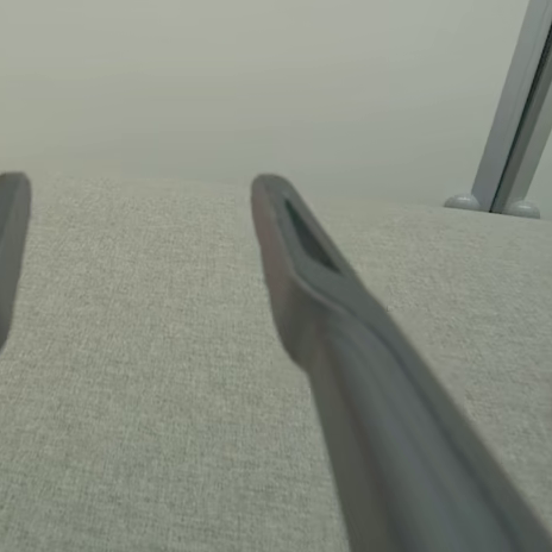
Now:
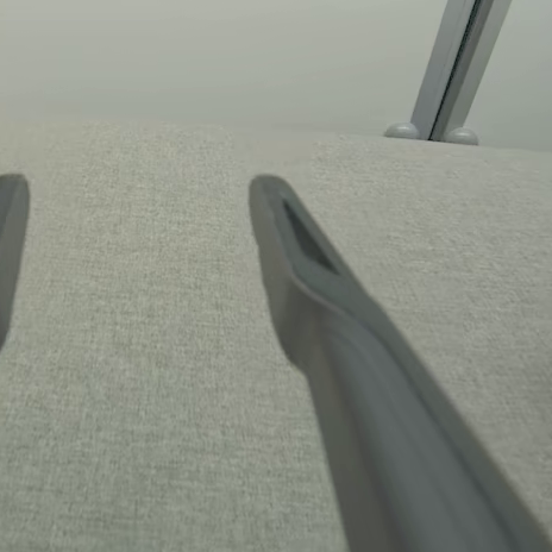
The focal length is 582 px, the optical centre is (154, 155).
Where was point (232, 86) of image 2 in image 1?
[294, 153]
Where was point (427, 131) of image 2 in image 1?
[488, 203]
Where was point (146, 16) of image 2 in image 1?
[215, 85]
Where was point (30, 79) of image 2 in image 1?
[103, 140]
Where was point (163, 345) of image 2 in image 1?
[253, 387]
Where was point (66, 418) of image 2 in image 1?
[172, 443]
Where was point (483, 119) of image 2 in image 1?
[544, 192]
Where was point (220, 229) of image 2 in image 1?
hidden
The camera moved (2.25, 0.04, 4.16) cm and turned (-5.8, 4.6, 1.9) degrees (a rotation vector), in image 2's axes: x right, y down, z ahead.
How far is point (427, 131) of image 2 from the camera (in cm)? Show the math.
Same point in image 1: (488, 203)
Lens distortion: small
Without the rotation = (488, 203) rotated by (5.8, -4.6, -1.9) degrees = (428, 133)
Parallax in y = 133 - 131 = 2 px, too small to triangulate
Depth by eye ~ 70.4 cm
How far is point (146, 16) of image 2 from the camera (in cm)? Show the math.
Same point in image 1: (215, 85)
Lens distortion: small
Without the rotation = (215, 85) rotated by (5.8, -4.6, -1.9) degrees = (165, 24)
Parallax in x = 165 - 146 = 19 px
Pixels from centre = 165 - 154 = 11 px
Depth = (focal length * move right - pixels from centre * move ahead) / parallax = (582 * 2.25 - 11 * 4.16) / 19 = (1309.5 - 45.76) / 19 = 1263.74 / 19 = 66.5 cm
